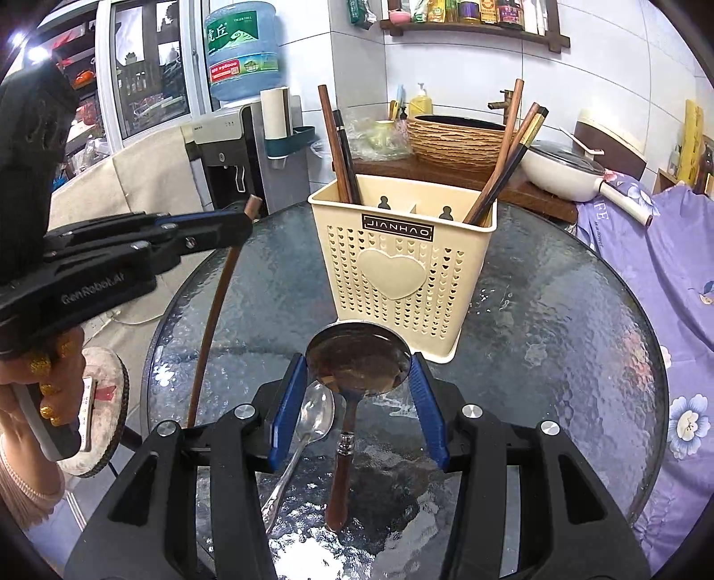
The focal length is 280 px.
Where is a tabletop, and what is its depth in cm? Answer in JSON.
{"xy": [558, 335], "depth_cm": 27.2}
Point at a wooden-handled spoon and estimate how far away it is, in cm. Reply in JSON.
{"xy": [357, 364], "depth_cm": 11.4}
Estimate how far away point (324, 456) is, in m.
0.201
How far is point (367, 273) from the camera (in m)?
0.230
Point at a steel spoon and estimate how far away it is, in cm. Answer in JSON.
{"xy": [313, 424], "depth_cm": 21.3}
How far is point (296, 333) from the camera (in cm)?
31.1
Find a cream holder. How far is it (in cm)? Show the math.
Position in the image: (402, 263)
Opposite edges: (317, 231), (476, 283)
Span in pixels = sqrt((476 - 317)^2 + (283 - 231)^2) = 167 px
Real span ≈ 13.3 cm
Depth = focal length * real span / span in pixels = 280 * 13.3 / 167 = 22.3 cm
